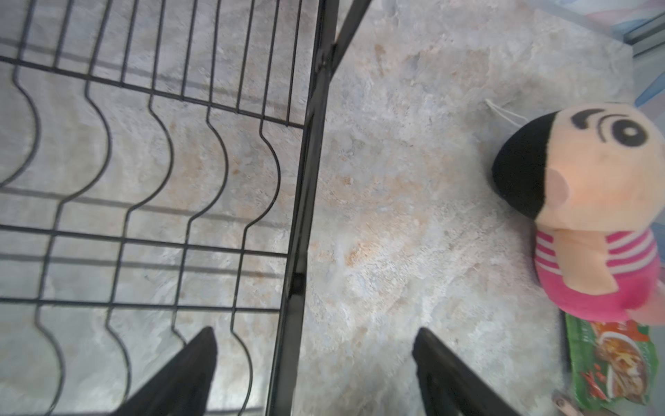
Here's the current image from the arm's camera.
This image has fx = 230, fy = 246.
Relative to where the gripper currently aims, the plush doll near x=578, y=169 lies 191 millimetres right and 35 millimetres up.
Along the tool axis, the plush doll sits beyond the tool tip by 104 millimetres.
